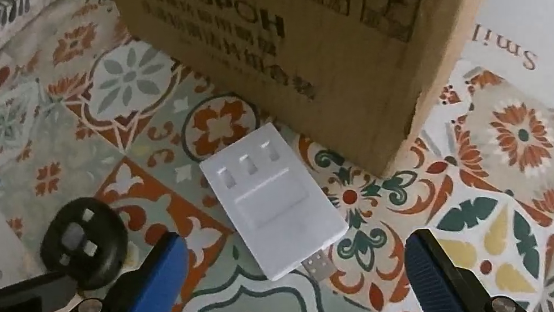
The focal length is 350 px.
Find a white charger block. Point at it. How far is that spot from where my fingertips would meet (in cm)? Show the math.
Where the fingertips would meet: pixel (297, 239), depth ≈ 12.9 cm
White charger block: pixel (275, 204), depth ≈ 17.6 cm
Ahead = object depth - fingertip depth = 17.6 - 12.9 = 4.7 cm
Right of the fingertips ≈ -1.1 cm
Down from the fingertips ≈ -0.5 cm
Distance = √(ahead² + right² + down²) = √(4.7² + (-1.1)² + (-0.5)²) = 4.9 cm
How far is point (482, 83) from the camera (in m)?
0.230
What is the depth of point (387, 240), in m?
0.182
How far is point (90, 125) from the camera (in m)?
0.226
